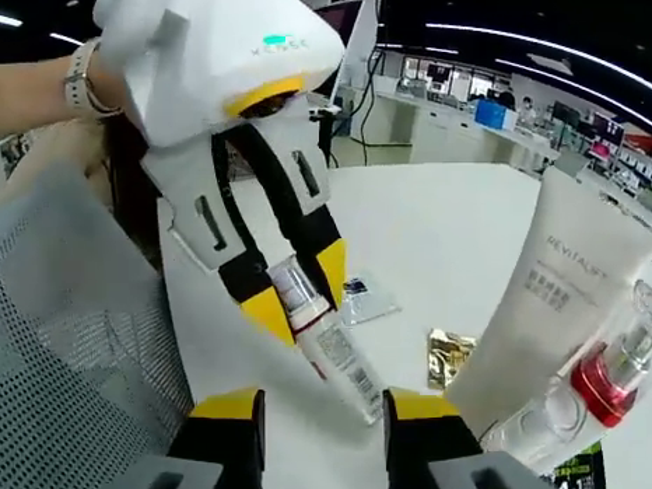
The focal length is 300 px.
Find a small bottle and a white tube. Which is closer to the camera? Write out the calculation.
Small bottle: pixel (322, 336), depth ≈ 16.8 cm
White tube: pixel (536, 343), depth ≈ 10.5 cm
Compare the depths: 10.5 < 16.8
Answer: white tube
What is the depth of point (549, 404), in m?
0.078
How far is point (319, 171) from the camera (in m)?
0.154
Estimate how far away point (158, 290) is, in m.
0.273
